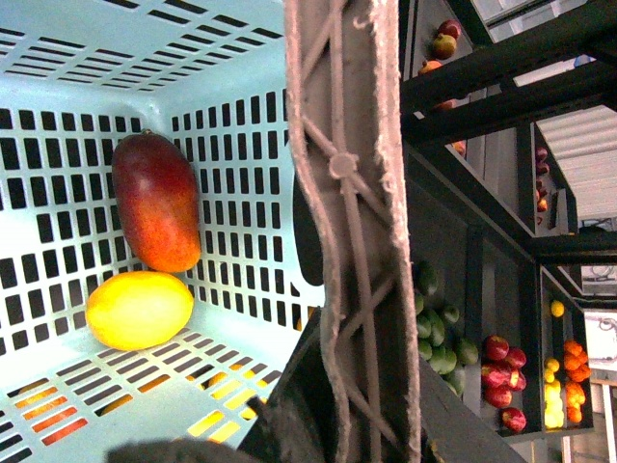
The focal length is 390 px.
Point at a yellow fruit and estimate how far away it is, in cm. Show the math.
Pixel: (138, 309)
Edges: (86, 310), (191, 310)
Apparent size = 191 − 86 = 105 px
Real size ≈ 7.7 cm
Distance from the camera = focal length × real size ÷ apparent size = 390 × 7.7 ÷ 105 = 28.6 cm
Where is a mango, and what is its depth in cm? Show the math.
Pixel: (155, 185)
Edges: (118, 210), (196, 195)
Apparent size = √((196 − 118)² + (210 − 195)²) = 79 px
Real size ≈ 6.0 cm
Distance from the camera = focal length × real size ÷ apparent size = 390 × 6.0 ÷ 79 = 29.6 cm
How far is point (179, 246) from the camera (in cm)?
31.0
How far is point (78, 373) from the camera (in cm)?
27.8
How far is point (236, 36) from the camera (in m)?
0.224
